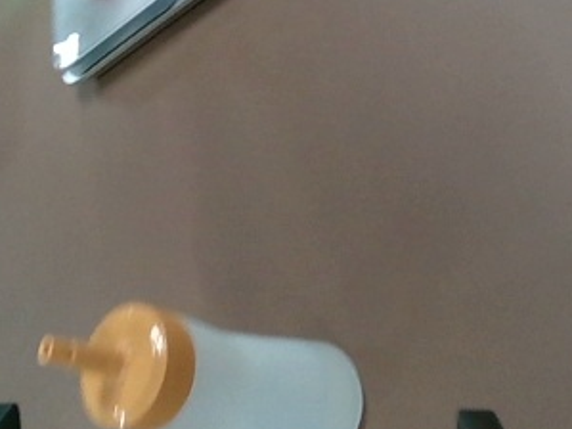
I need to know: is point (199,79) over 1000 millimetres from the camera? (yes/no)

No.

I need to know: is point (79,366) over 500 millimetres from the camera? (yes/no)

No.

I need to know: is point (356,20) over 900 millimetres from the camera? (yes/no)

No.

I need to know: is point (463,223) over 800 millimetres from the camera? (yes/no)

No.

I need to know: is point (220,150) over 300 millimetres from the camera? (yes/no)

Yes.

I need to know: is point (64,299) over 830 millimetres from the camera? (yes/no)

No.

